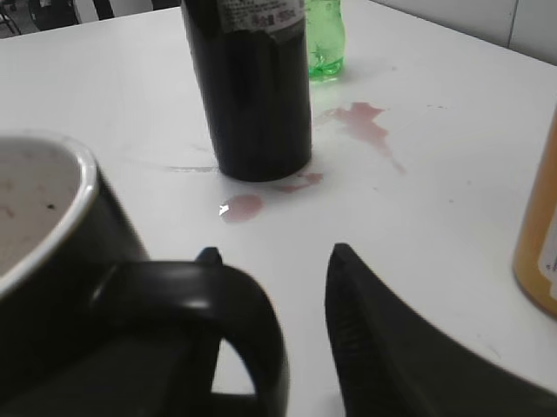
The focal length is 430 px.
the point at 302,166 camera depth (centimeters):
24
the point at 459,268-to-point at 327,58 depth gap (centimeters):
17
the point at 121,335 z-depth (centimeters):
8
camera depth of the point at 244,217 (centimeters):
21
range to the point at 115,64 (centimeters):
44
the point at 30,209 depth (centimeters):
12
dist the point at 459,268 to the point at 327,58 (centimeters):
22
